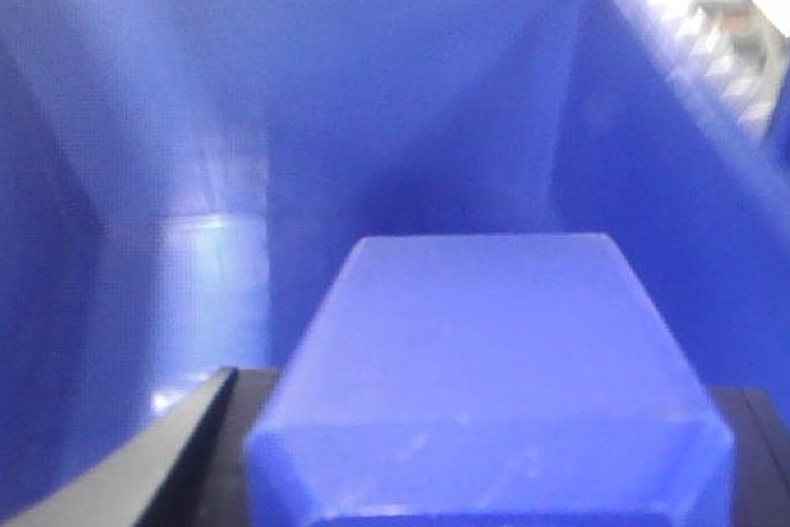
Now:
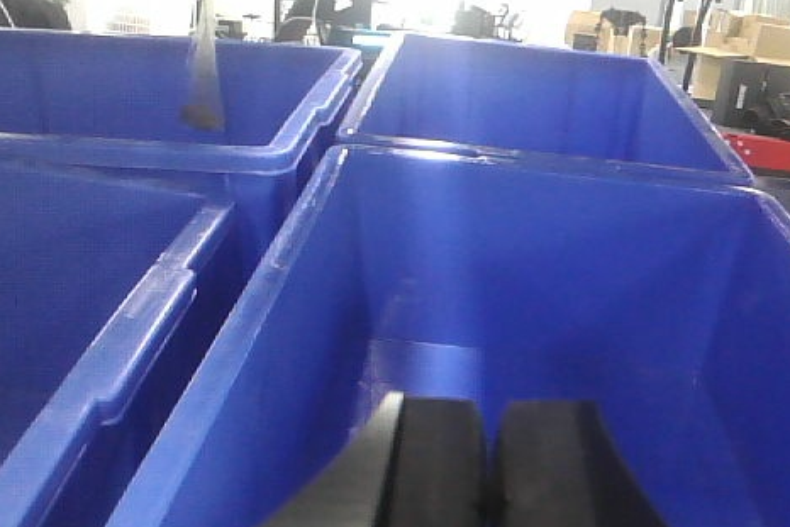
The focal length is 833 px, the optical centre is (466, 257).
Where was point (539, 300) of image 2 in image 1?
[326, 142]
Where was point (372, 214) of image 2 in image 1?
[42, 64]
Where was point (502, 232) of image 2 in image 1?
[250, 61]
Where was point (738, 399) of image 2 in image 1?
hidden
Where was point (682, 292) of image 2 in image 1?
[512, 100]
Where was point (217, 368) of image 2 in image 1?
out of view
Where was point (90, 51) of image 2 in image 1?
out of view
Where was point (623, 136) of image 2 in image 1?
out of view
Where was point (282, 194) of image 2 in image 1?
out of view
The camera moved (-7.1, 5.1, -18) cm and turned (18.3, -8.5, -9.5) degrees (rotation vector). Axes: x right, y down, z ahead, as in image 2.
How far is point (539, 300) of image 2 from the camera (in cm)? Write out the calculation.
Same point in image 1: (326, 142)
Lens distortion: small
Without the rotation = (326, 142) rotated by (-18.3, 8.5, 9.5) degrees = (450, 398)
Parallax in y = 398 - 300 = 98 px
Pixels from centre = 398 - 257 = 141 px
Depth = (focal length * move down - pixels from centre * move ahead) / parallax = (833 * 5.1 - 141 * (-18)) / 98 = (4248.3 - (-2538)) / 98 = 6786.3 / 98 = 69.2 cm
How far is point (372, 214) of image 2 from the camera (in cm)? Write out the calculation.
Same point in image 1: (42, 64)
Lens distortion: small
Without the rotation = (42, 64) rotated by (-18.3, 8.5, 9.5) degrees = (211, 285)
Parallax in x = 211 - 372 = -161 px
Pixels from centre = 211 - 466 = -255 px
Depth = (focal length * move right - pixels from centre * move ahead) / parallax = (833 * (-7.1) - (-255) * (-18)) / (-161) = (-5914.3 - 4590) / (-161) = -10504.3 / (-161) = 65.2 cm
